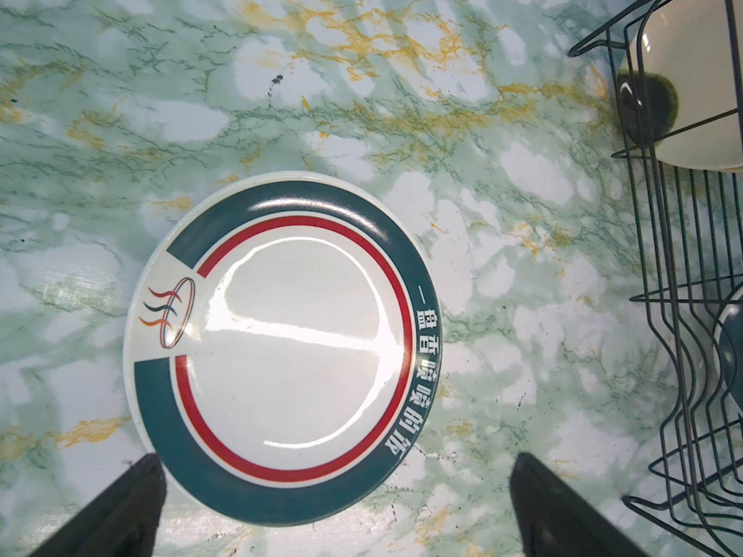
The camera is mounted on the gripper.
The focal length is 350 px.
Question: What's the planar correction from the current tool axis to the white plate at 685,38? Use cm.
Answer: Move the gripper 30.4 cm right and 11.9 cm up.

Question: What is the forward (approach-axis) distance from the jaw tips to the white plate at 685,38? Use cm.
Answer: Approx. 29.2 cm.

